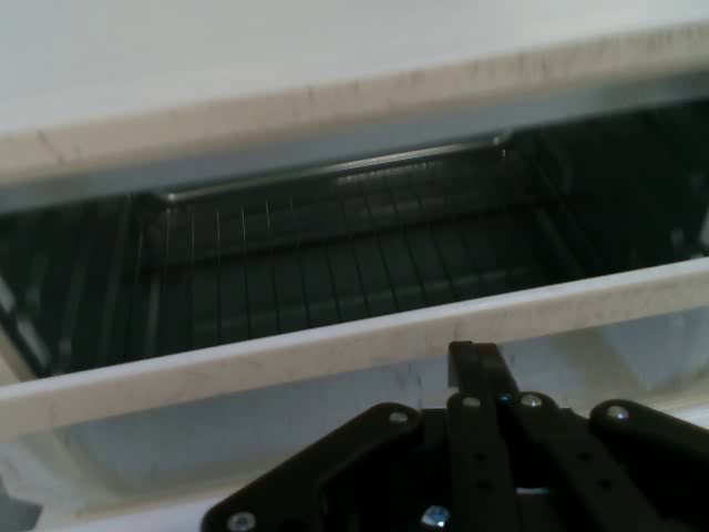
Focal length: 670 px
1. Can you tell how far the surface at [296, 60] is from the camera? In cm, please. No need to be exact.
26 centimeters
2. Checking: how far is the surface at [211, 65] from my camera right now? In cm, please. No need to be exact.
26 centimeters
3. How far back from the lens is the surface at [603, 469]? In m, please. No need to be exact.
0.11 meters
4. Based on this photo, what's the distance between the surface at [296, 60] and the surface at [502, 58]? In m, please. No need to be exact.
0.08 meters
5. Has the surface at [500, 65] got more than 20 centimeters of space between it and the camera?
yes
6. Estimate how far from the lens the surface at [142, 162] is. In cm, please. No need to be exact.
26 centimeters
